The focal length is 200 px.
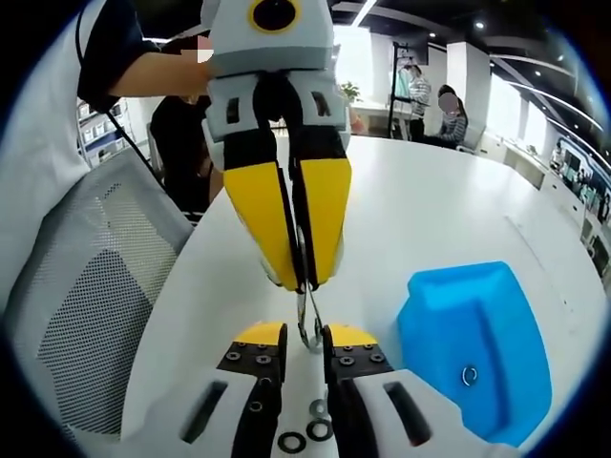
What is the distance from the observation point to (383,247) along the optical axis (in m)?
0.223

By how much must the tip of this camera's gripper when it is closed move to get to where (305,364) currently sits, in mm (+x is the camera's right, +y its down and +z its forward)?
(-4, 37, 5)

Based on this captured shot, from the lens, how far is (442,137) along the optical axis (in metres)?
1.548

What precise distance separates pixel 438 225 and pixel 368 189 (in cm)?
13.3

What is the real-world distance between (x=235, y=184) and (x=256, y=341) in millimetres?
75

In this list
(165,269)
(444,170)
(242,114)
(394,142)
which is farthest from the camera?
(394,142)

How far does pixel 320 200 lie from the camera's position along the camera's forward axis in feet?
0.295

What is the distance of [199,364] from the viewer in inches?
4.88

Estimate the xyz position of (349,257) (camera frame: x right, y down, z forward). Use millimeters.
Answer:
(47, 25, 214)

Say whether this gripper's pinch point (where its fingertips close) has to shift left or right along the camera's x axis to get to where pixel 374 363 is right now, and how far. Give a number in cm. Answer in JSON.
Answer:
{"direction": "right", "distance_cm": 2.5}

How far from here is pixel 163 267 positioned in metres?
0.218

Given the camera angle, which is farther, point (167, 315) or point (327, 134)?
point (167, 315)

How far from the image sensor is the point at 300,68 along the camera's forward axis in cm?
8.5

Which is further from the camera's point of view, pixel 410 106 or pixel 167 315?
pixel 410 106

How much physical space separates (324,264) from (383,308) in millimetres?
109

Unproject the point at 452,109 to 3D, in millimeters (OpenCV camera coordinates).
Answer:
(1431, -1228, 1304)

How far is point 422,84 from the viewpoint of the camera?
1.421m

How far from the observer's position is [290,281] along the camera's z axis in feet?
0.300

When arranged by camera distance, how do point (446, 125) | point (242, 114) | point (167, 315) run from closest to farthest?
point (242, 114)
point (167, 315)
point (446, 125)

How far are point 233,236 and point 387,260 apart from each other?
0.188 meters

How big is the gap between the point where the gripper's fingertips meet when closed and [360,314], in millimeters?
57

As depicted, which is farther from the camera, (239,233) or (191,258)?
(239,233)

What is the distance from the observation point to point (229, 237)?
0.247 m

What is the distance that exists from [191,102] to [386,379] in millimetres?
996

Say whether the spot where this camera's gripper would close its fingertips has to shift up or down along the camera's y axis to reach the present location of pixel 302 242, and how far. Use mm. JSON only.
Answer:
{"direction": "up", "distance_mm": 58}

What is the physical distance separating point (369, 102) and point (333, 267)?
10.917 ft

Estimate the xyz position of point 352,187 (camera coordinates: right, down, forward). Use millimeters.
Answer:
(80, -80, 335)
